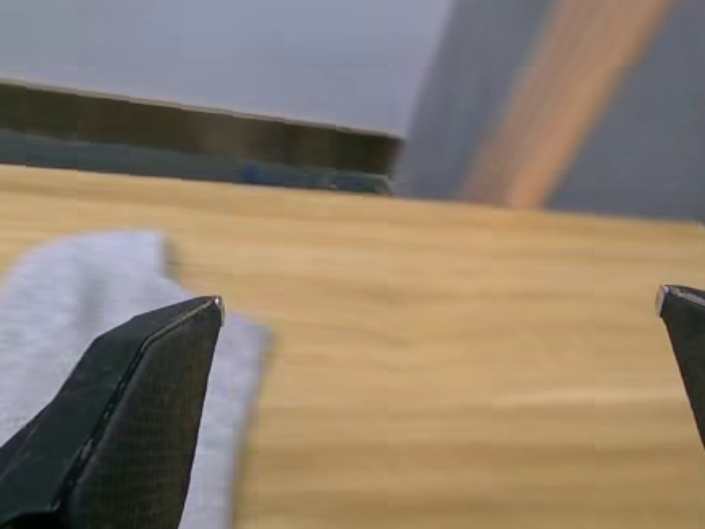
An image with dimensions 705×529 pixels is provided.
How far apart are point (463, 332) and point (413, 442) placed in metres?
0.052

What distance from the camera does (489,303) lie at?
0.258 meters

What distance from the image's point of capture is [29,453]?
0.065 m

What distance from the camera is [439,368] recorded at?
0.234 metres

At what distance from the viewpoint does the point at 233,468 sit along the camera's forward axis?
19.9 cm

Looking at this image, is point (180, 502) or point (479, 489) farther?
point (479, 489)

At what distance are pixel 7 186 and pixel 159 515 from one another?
0.685 feet

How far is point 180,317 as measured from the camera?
9.0 centimetres

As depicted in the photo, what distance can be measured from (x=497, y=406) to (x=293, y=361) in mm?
75

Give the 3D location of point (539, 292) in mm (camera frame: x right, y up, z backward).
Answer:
(80, -12, -267)

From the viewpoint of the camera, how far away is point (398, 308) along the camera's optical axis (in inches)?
9.76

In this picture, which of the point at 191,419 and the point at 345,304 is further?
the point at 345,304

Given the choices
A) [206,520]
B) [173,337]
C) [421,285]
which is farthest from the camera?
[421,285]

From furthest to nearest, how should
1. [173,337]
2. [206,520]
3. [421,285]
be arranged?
[421,285] → [206,520] → [173,337]

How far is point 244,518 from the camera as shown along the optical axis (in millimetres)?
191

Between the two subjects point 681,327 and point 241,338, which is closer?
point 681,327

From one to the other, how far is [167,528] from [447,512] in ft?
0.453

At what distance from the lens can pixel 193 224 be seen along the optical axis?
0.253 m

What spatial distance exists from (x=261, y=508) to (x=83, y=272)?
0.338 feet

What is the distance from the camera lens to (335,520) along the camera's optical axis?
0.194m

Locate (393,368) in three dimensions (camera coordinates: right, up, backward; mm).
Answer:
(15, -38, -231)

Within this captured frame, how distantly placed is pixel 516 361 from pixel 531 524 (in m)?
0.062

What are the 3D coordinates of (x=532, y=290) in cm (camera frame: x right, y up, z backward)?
(7.7, -1.1, -26.7)
